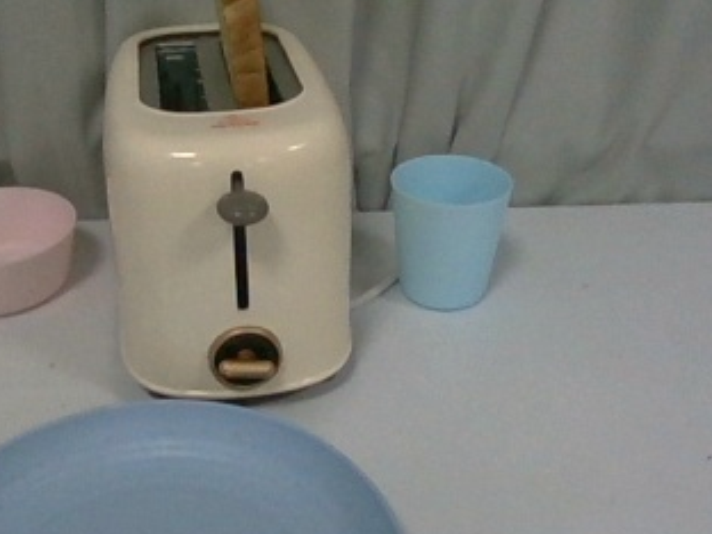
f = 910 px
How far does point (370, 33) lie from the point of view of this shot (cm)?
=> 62.8 cm.
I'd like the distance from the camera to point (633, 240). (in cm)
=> 71.2 cm.
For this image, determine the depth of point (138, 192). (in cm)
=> 44.2 cm.
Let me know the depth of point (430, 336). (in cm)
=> 58.7 cm.
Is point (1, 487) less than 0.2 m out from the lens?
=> No.
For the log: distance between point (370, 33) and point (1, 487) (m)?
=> 0.381 m.
